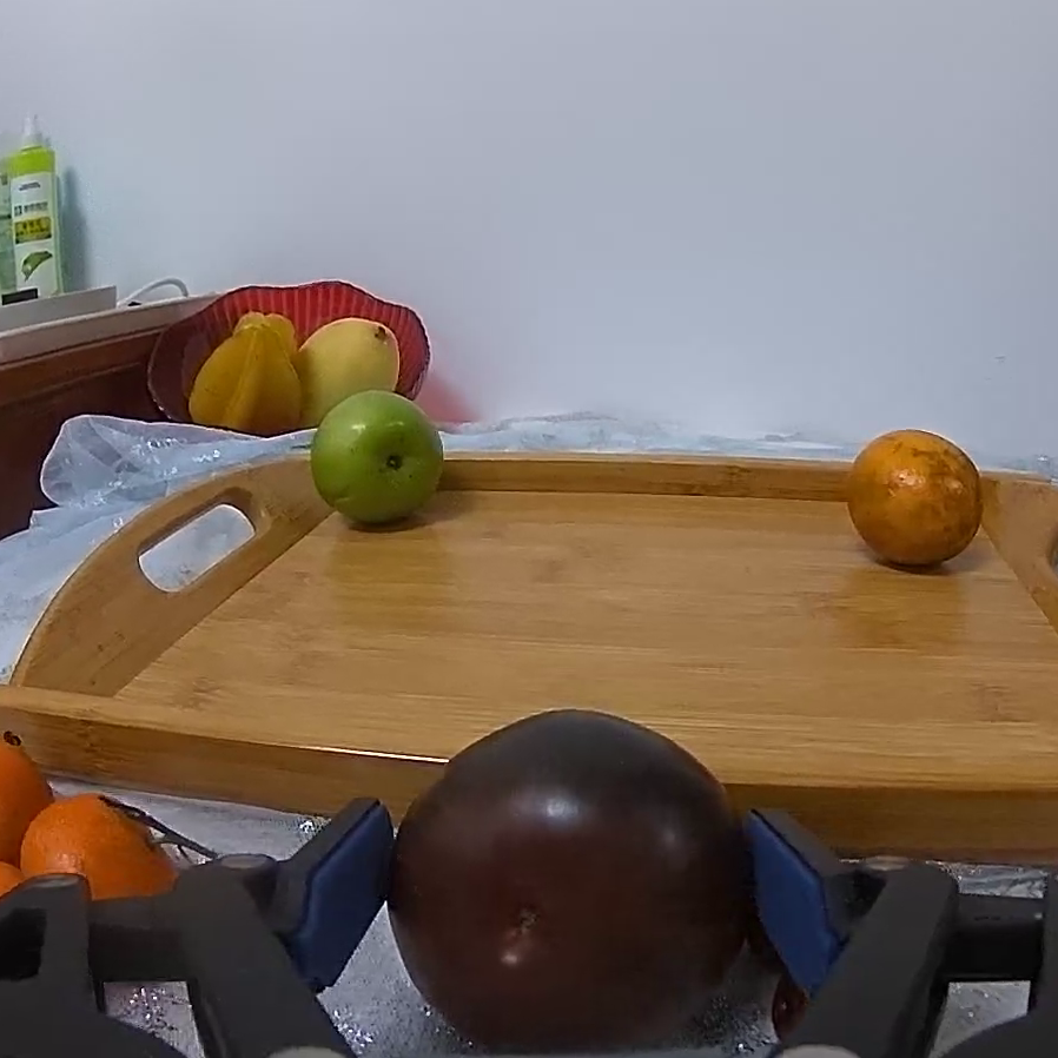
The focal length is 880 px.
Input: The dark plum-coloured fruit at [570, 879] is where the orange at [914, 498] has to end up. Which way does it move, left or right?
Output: Left.
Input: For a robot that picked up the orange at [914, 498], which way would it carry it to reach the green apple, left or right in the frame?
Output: Left.
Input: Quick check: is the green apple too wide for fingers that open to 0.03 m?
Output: Yes.
